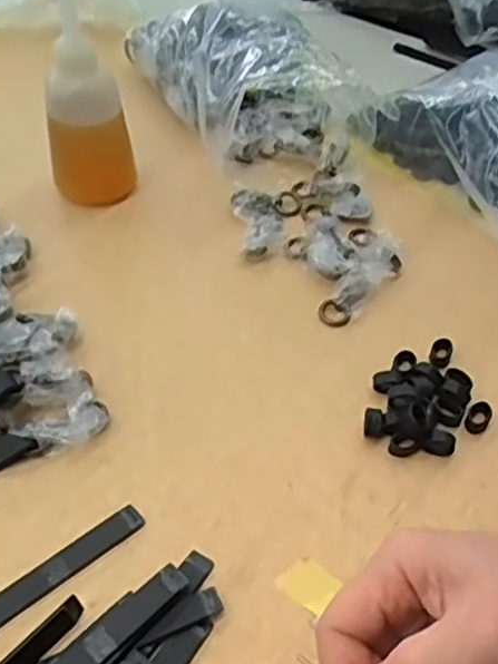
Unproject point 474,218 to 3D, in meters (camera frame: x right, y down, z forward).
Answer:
(0.185, -0.092, 0.570)

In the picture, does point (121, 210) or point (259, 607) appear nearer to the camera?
point (259, 607)

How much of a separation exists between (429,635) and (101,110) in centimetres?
45.4

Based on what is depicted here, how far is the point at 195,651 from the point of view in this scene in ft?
1.136

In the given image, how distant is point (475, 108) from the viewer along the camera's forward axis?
54.4cm

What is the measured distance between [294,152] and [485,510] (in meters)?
0.372

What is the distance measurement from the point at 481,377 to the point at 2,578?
0.322 meters

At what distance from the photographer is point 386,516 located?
0.400 meters

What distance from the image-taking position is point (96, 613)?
361 millimetres

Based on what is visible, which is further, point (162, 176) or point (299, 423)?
point (162, 176)

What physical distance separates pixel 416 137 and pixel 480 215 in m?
0.108

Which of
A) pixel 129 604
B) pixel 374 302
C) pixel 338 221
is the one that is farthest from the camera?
pixel 338 221

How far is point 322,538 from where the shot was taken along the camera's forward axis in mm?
391

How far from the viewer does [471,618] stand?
23.3cm

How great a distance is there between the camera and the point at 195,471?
0.424 meters

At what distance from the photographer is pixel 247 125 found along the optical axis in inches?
25.01

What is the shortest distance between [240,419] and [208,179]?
24.3 centimetres

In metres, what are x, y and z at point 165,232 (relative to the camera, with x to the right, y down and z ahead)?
(-0.067, -0.080, 0.577)

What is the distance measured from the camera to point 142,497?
409 mm

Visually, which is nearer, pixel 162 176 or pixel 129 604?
pixel 129 604

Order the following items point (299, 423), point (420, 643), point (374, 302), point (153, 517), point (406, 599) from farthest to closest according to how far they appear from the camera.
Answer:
point (374, 302)
point (299, 423)
point (153, 517)
point (406, 599)
point (420, 643)

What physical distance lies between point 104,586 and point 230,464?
10.4cm

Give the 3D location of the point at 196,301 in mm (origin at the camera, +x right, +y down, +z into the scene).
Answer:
(-39, -22, 524)
